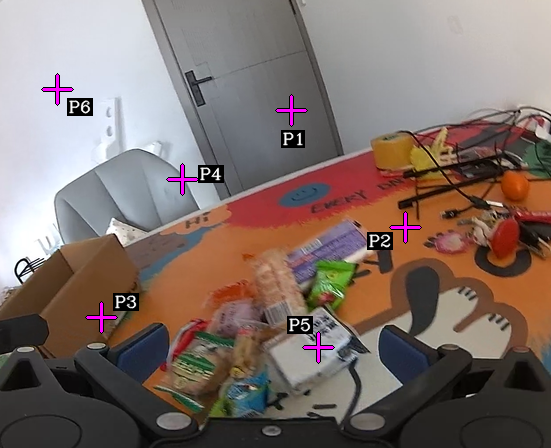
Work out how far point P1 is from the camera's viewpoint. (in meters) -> 2.05 m.
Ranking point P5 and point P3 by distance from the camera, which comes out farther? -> Point P3.
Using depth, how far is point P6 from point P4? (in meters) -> 1.43 m.
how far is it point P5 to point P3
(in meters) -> 0.29 m.
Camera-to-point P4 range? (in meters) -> 1.10 m.
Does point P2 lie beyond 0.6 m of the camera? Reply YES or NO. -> NO.
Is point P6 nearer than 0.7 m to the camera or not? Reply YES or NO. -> NO.
